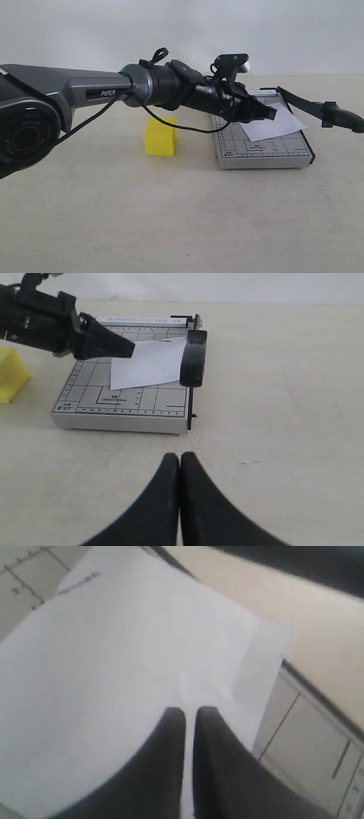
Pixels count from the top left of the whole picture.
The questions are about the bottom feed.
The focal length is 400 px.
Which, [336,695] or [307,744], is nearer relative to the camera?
[307,744]

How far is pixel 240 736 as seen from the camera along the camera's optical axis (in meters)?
0.17

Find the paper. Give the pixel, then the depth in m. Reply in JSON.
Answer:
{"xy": [101, 673], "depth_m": 0.165}

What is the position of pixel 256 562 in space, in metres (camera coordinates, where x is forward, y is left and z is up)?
(0.175, -0.033, 0.053)

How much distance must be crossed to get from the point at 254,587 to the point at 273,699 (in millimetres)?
117

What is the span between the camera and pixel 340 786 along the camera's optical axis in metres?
0.18

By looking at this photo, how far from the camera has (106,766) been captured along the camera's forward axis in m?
0.15

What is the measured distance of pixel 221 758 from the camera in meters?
0.09

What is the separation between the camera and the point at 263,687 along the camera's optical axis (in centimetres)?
19.1

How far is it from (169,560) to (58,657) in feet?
0.26

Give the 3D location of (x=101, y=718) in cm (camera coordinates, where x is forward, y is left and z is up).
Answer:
(15.7, 3.1, -1.4)

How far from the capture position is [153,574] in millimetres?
196

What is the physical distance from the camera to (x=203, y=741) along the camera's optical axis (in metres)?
0.09

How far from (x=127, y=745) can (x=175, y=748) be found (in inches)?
2.70

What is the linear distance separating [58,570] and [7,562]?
0.02 metres

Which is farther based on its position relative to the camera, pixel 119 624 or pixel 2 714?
pixel 119 624

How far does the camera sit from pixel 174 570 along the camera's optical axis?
0.665 ft

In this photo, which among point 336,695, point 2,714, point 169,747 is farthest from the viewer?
point 336,695
